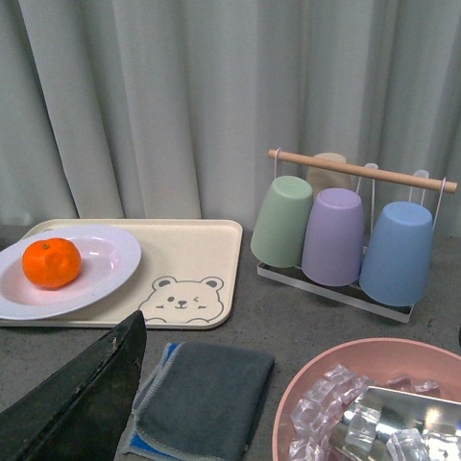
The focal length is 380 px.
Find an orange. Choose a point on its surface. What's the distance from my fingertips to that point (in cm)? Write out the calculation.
Where the fingertips would meet: pixel (293, 321), depth ≈ 10.0 cm
Orange: pixel (53, 259), depth ≈ 53.2 cm
Ahead = object depth - fingertip depth = 53.2 - 10.0 = 43.2 cm
Right of the fingertips ≈ -30.2 cm
Down from the fingertips ≈ 1.2 cm
Total distance = sqrt(ahead^2 + right^2 + down^2) = sqrt(43.2^2 + (-30.2)^2 + 1.2^2) = 52.7 cm
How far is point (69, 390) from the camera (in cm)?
7.0
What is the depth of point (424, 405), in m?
0.300
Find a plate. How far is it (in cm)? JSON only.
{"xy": [4, 293], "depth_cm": 51.9}
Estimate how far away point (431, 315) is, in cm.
51.7
